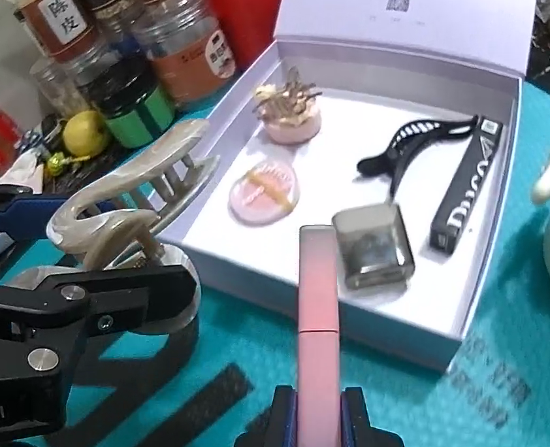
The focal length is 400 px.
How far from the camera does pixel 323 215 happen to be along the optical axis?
0.970 feet

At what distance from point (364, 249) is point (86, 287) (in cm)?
16.9

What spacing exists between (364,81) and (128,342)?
0.979 ft

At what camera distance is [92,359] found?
0.932 ft

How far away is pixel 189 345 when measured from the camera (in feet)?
0.884

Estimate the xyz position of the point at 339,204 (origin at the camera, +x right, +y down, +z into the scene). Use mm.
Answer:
(48, -14, 298)

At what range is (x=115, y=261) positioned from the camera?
12.5 cm

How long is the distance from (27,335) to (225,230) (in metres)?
0.231

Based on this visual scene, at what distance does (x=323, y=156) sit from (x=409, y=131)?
74 mm

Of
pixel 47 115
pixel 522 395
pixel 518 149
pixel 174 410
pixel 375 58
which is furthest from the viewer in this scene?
pixel 47 115

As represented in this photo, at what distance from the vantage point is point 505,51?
0.259 metres

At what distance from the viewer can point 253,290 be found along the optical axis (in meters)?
0.251

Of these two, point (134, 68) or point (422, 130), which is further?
point (134, 68)

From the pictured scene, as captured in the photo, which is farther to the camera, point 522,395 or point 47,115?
point 47,115

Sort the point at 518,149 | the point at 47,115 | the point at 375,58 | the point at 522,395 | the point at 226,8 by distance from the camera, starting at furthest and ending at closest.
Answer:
the point at 47,115
the point at 226,8
the point at 375,58
the point at 518,149
the point at 522,395

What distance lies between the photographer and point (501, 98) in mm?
282

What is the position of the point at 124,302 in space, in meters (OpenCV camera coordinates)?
(-0.045, 0.022, 0.112)

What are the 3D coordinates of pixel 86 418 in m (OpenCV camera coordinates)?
(-0.149, 0.140, 0.257)

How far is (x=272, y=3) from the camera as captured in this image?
14.16 inches

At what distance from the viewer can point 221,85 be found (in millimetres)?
409

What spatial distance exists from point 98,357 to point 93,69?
0.991ft

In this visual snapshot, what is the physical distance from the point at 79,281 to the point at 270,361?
0.168 m

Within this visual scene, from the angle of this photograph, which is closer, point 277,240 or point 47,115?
point 277,240
